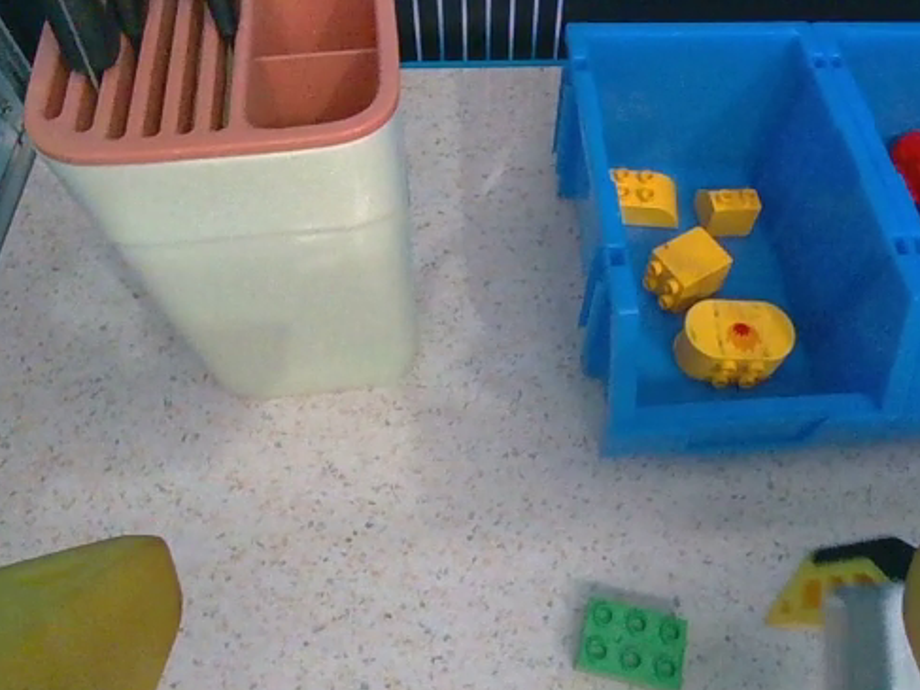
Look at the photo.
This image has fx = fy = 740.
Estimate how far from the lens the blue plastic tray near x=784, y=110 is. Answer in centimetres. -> about 45.7 cm
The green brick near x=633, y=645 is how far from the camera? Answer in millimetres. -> about 342 mm
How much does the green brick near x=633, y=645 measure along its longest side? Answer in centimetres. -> about 4.8 cm
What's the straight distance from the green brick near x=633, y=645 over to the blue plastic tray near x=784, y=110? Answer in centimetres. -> about 32.3 cm
